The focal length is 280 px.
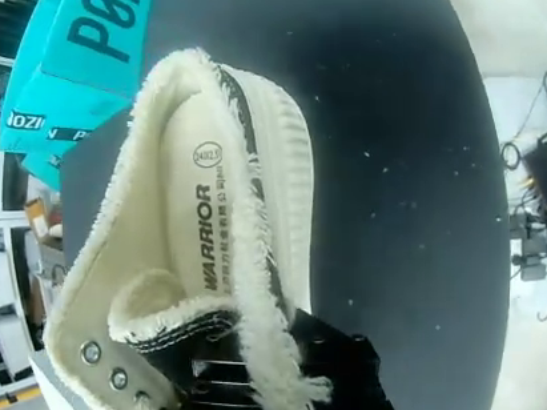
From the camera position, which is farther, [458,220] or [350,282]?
[350,282]

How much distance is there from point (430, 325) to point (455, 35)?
24.9 cm

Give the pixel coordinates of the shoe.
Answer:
(189, 269)

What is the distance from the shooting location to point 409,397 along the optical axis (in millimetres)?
187

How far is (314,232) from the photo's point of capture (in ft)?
0.75

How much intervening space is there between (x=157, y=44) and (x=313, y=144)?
27.9 cm

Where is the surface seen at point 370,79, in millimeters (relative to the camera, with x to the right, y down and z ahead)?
(80, -106, 209)

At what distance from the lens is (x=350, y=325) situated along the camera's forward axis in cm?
21.4

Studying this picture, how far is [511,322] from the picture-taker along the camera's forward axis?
0.62 m

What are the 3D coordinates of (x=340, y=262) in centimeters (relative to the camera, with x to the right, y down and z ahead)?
(5.4, 4.7, 22.0)

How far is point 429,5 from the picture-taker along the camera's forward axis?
0.18m

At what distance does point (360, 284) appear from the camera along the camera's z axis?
0.21 meters

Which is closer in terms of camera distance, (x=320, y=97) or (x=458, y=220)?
(x=458, y=220)

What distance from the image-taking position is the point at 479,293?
0.17 meters

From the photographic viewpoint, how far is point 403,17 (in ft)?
0.63

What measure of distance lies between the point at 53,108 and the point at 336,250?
0.39 metres

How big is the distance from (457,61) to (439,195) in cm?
11.7

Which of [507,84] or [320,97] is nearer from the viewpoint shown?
[320,97]
